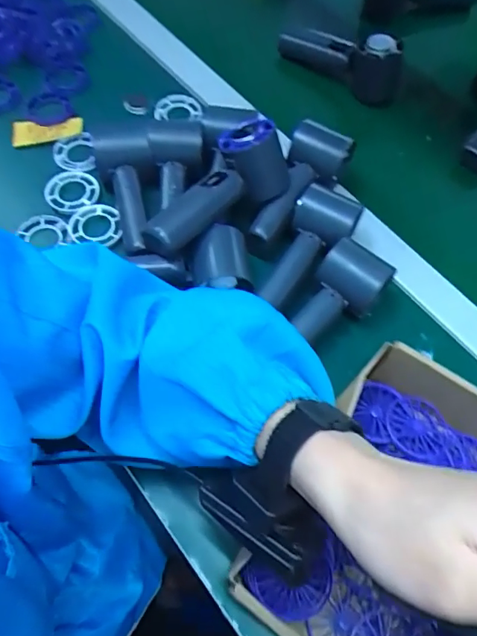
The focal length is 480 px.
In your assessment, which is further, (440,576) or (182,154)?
(182,154)

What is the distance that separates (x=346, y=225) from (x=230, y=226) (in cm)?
10.5

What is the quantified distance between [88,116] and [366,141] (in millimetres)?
317

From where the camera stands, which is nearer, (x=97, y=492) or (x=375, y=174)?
(x=97, y=492)

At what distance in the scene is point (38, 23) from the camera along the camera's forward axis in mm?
559

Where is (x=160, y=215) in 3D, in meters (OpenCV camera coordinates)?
(-0.066, -0.086, 0.409)

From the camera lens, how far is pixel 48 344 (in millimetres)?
280

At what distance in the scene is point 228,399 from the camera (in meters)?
0.255

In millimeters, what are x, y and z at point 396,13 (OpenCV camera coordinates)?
(210, -404, 650)

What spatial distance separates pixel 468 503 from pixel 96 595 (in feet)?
1.188

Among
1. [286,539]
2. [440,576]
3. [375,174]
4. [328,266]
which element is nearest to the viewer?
[440,576]

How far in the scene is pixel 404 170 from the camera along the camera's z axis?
55.0 cm

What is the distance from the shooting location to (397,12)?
648mm

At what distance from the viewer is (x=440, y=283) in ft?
1.535

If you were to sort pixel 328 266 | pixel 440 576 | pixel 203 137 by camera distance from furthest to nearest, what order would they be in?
1. pixel 203 137
2. pixel 328 266
3. pixel 440 576

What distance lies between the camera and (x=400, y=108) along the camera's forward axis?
0.562 metres

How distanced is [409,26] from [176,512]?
691 mm

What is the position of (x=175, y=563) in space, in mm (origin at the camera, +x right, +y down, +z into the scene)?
(-75, 293, 563)

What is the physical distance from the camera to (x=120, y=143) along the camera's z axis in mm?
469

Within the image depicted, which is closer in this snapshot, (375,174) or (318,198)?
(318,198)

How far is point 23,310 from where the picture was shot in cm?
26.9

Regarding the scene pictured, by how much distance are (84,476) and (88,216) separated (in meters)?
0.266

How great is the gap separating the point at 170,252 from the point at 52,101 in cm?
26.9
